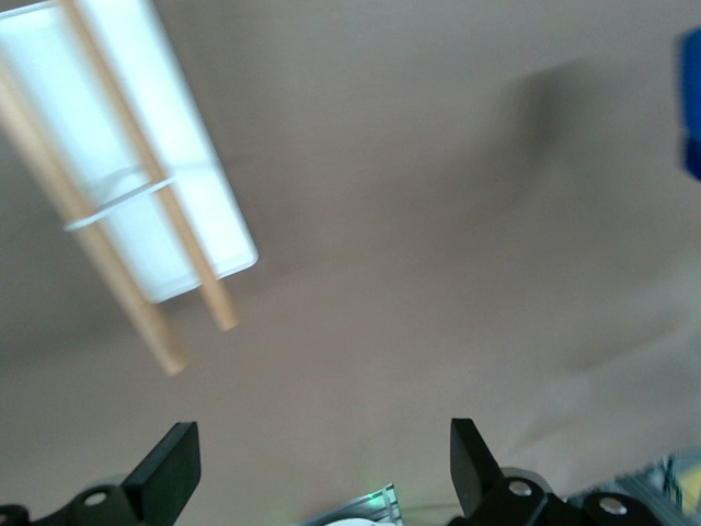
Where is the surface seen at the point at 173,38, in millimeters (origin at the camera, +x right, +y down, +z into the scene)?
(-139, -177, 326)

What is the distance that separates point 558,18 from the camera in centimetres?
40.4

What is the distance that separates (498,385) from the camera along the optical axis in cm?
59.2

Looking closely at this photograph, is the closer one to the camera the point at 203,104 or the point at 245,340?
the point at 203,104

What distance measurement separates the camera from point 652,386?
699mm

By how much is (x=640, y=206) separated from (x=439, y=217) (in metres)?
0.280

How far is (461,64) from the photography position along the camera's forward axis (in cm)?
39.7

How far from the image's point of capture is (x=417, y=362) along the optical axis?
532mm

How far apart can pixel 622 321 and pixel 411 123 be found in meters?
0.449

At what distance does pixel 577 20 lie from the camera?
1.347ft

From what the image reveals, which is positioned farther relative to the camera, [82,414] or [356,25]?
[82,414]

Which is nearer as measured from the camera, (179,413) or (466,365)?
(179,413)

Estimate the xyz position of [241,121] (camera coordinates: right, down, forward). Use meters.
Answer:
(-0.096, -0.126, 0.363)

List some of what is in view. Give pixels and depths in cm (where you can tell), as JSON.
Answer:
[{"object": "rack", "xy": [209, 209], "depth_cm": 37.5}, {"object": "towel", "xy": [690, 104]}]

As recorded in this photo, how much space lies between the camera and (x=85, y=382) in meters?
0.419

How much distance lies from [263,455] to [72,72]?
1.449 feet

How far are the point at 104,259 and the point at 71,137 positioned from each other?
147mm

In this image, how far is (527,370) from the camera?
1.956 feet
